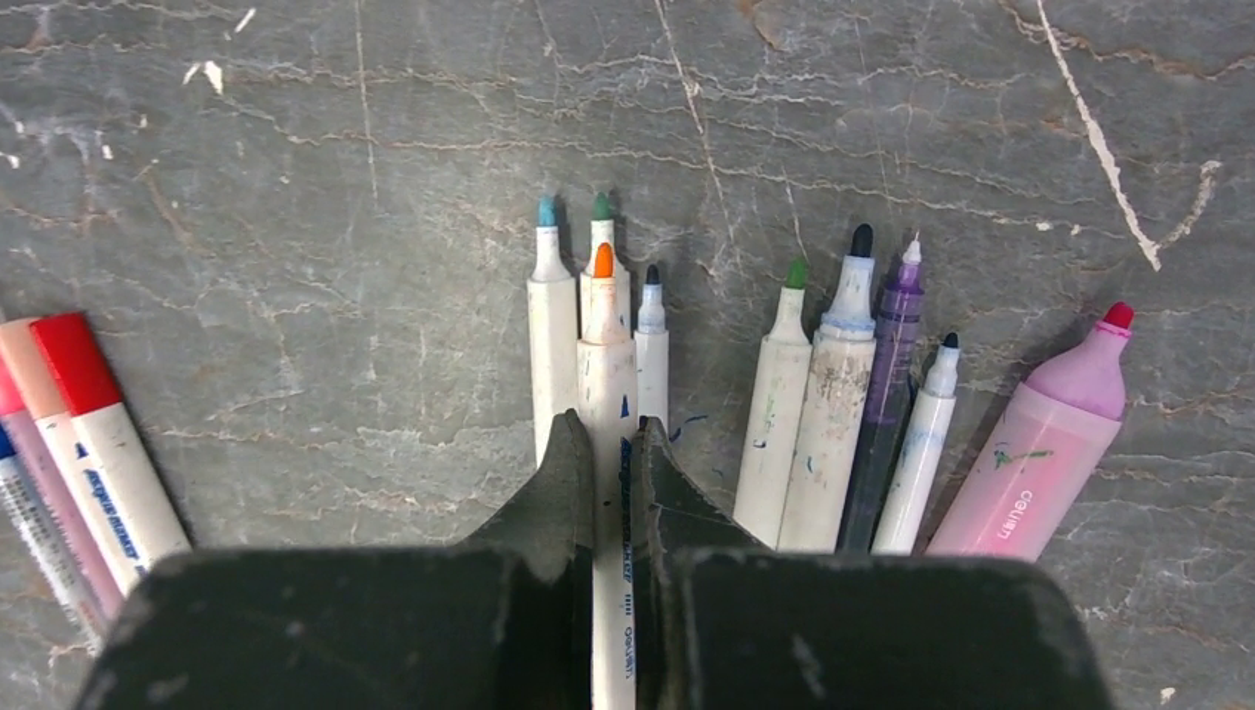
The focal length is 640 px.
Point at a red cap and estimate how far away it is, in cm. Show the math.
Location: (58, 332)
Edge pixels: (54, 316), (97, 409)
Apparent size = √((97 − 54)² + (409 − 316)²) = 102 px
Actual size ≈ 3.0 cm
Depth = focal length × actual size ÷ apparent size = 640 × 3.0 ÷ 102 = 18.8 cm
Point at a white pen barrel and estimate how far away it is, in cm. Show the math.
Location: (782, 355)
Edge pixels: (746, 438), (793, 445)
Apparent size = √((793 − 746)² + (445 − 438)²) = 48 px
Actual size ≈ 1.2 cm
Depth = focal length × actual size ÷ apparent size = 640 × 1.2 ÷ 48 = 16.0 cm
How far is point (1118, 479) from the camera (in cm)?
16.3
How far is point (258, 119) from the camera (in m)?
0.170
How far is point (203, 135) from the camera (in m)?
0.174
